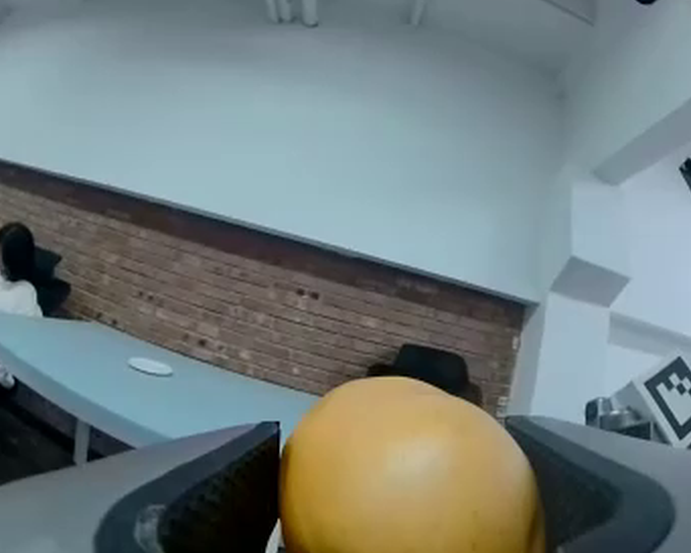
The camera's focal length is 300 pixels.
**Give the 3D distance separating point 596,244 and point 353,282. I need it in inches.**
Around 46.9 in.

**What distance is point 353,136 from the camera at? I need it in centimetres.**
Depth: 147.0 cm.

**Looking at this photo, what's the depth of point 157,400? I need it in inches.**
About 29.5 in.

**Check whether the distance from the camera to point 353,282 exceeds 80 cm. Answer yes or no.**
Yes

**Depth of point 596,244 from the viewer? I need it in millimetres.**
That's 1138 mm.

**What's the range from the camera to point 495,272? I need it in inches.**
Around 53.0 in.

